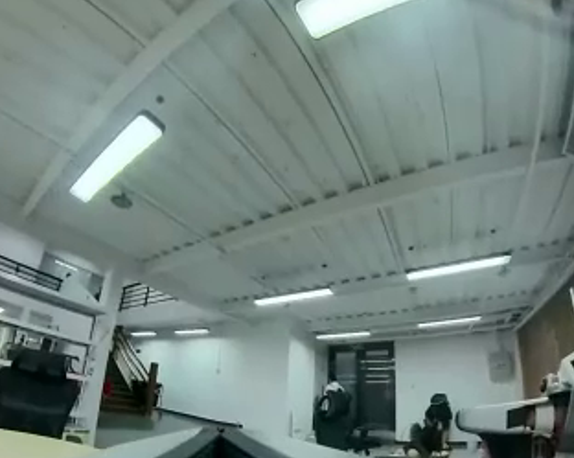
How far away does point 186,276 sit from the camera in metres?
4.42

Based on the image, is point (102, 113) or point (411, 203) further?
point (411, 203)

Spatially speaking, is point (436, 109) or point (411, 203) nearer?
point (436, 109)

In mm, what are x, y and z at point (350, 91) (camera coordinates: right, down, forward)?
(448, -934, 1915)

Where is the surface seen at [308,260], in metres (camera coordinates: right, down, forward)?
(0.300, 0.426, 3.931)

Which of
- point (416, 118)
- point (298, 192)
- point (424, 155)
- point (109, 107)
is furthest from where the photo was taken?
point (298, 192)

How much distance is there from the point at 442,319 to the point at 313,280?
2873mm

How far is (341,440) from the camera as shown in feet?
4.39

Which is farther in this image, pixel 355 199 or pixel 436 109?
pixel 355 199

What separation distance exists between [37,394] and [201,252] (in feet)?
8.25

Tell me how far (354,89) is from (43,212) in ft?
11.80

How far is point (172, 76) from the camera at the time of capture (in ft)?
5.60

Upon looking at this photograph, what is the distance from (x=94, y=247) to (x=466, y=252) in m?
5.12

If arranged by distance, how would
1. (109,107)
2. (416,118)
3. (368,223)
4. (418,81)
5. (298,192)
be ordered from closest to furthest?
1. (109,107)
2. (418,81)
3. (416,118)
4. (298,192)
5. (368,223)

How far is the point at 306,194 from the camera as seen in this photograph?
2815 millimetres

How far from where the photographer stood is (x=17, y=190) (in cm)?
229.8

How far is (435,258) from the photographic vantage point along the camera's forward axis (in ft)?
12.65

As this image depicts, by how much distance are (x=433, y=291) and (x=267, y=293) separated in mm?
2982

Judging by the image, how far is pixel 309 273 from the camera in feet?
14.01

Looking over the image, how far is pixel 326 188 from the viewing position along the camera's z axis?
2.75 m

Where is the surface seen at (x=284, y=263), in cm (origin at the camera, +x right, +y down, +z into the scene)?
(-3.1, 49.7, 404.3)

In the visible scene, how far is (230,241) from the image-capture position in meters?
3.21

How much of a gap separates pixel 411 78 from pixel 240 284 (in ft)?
12.48
